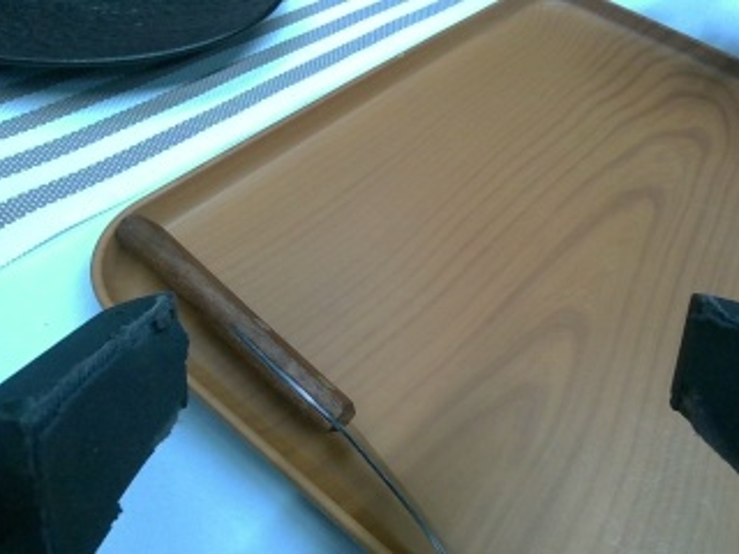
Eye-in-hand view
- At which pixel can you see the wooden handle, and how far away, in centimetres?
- 229,317, 15.2 cm
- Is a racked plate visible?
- no
